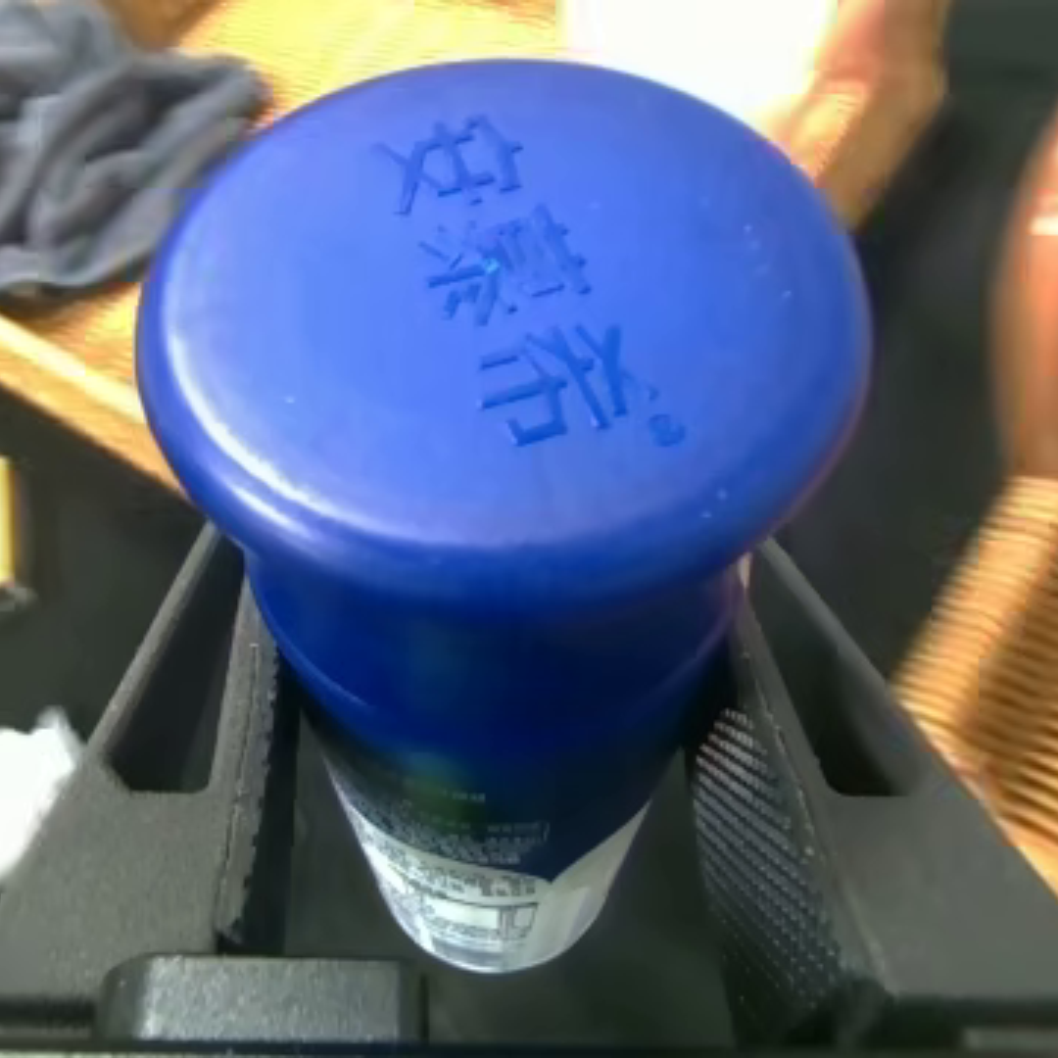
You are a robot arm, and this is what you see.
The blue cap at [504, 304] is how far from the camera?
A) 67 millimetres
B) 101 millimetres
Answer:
A)
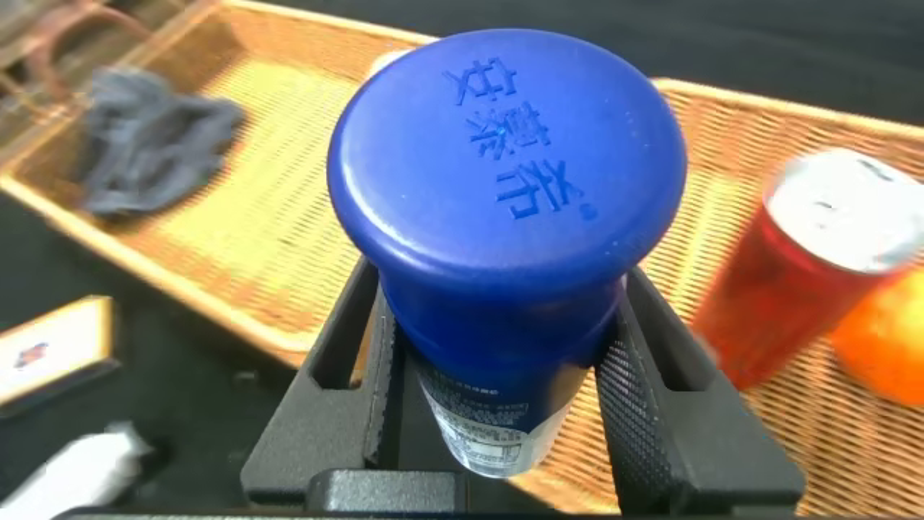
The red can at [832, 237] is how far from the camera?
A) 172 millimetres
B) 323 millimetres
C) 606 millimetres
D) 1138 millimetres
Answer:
A)
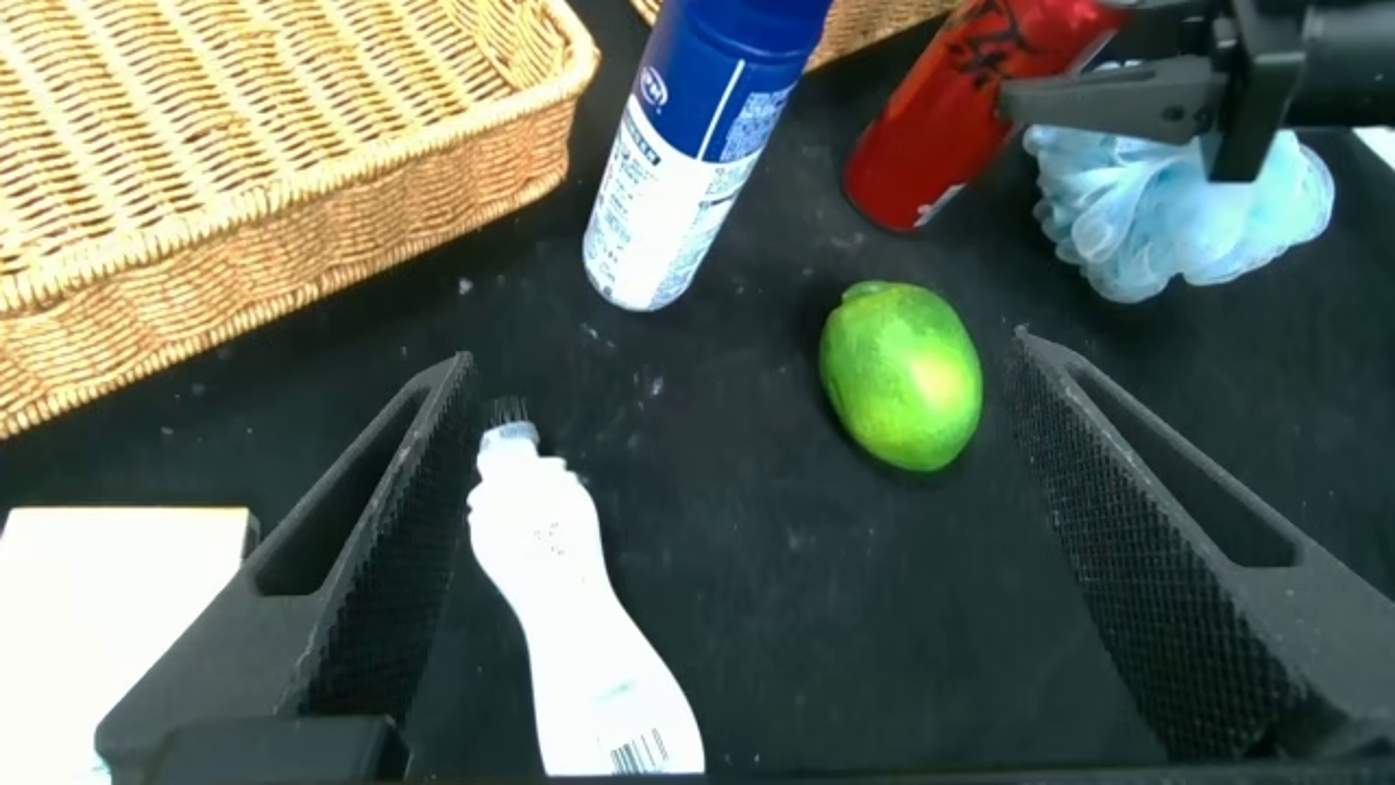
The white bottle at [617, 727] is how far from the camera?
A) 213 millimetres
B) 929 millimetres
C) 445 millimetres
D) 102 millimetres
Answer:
A)
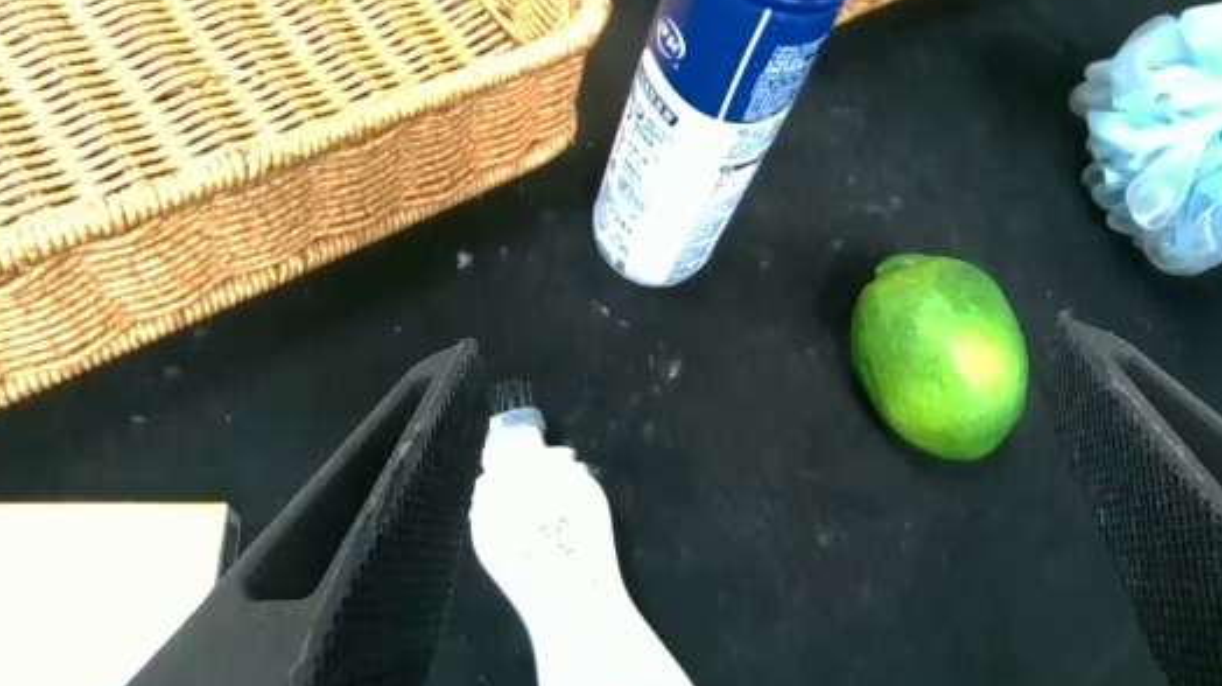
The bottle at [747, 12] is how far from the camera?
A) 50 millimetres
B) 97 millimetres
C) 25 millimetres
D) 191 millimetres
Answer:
D)
